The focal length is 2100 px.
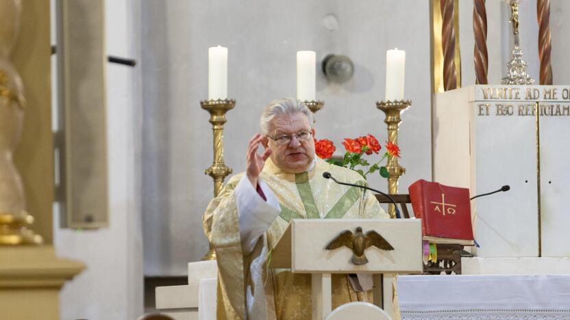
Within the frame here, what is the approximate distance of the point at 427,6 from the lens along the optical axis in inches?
527

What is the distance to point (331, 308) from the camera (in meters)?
7.21

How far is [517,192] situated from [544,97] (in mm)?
556

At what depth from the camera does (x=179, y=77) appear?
12669 millimetres

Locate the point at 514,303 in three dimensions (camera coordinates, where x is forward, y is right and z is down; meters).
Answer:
(9.73, 1.06, 0.67)

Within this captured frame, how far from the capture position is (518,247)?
1120 centimetres

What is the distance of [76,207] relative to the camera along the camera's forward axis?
4195 millimetres

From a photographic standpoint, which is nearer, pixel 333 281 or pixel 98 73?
pixel 98 73

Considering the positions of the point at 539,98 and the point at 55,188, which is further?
the point at 539,98

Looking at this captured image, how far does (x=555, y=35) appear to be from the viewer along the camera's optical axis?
1368cm

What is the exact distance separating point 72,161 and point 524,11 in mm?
9780

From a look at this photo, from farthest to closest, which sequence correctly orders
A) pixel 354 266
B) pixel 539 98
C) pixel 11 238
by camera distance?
pixel 539 98 > pixel 354 266 > pixel 11 238

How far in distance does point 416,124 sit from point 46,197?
30.3 ft

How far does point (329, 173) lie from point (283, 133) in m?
0.48

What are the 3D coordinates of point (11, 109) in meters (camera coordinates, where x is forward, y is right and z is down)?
(4.10, -0.53, -0.10)

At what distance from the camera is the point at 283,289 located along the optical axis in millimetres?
8335

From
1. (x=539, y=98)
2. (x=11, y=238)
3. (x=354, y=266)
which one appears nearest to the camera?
(x=11, y=238)

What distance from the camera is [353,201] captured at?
8.87 metres

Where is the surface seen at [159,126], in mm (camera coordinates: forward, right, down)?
(12630, -756, -200)

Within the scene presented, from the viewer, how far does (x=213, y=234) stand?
8.03 meters

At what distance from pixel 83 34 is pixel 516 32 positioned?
773 cm

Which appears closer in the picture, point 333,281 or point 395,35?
point 333,281

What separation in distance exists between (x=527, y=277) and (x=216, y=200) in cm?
199
